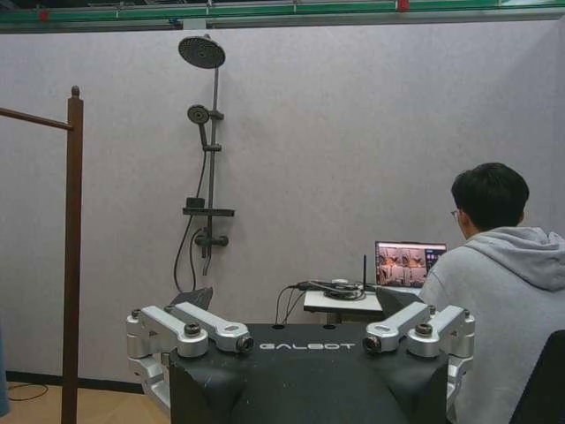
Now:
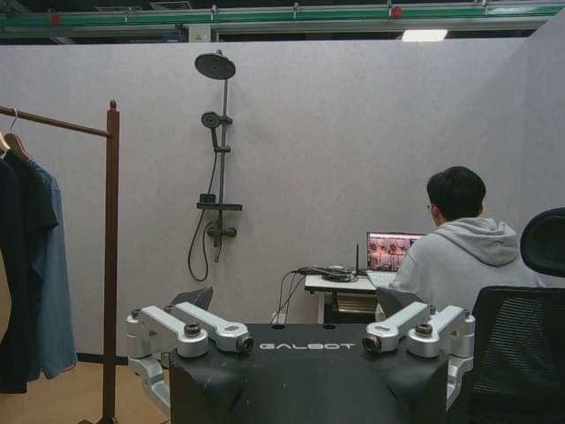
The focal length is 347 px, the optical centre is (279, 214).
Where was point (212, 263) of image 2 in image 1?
[200, 276]
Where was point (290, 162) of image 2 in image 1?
[287, 162]
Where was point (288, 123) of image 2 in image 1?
[285, 118]
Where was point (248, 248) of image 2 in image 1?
[241, 259]
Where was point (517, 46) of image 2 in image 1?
[546, 30]
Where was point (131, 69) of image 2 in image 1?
[113, 60]
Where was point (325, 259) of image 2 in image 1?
[327, 272]
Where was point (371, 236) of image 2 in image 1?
[380, 246]
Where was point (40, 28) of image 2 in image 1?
[27, 24]
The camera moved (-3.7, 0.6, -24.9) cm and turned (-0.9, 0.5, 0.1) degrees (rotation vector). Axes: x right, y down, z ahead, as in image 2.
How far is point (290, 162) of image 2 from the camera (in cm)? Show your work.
Match in image 1: (287, 162)
Lens distortion: small
Corrected for the turn = (287, 162) rotated by (0.9, -0.5, -0.1) degrees = (284, 156)
Shift in x = 284 - 290 = -6 px, too small to triangulate
Estimated depth ≈ 221.3 cm
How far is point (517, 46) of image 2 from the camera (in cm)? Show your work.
Match in image 1: (546, 30)
Lens distortion: small
Corrected for the turn = (546, 30) rotated by (0.9, -0.5, -0.1) degrees = (543, 24)
Shift in x = 543 - 517 = 26 px
Pixels from centre = 543 - 279 = 264 px
Depth = (focal length × move right - pixels from centre × move ahead) / shift = (347 × (-3.7) - 264 × (-24.9)) / 26 = (-1283.9 - (-6573.6)) / 26 = 5289.7 / 26 = 203.4 cm
